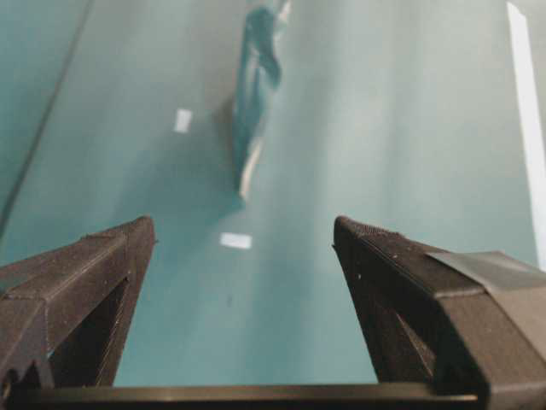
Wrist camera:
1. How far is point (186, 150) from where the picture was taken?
Somewhere near 33.8 centimeters.
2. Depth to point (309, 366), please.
I'd estimate 28.7 centimeters.
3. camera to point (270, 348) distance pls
It's roughly 28.9 centimeters from the lens.
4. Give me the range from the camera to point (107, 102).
It's roughly 34.5 centimeters from the lens.
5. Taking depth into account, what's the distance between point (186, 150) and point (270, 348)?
Looks like 13.1 centimeters.
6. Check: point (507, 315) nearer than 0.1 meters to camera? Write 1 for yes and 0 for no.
1
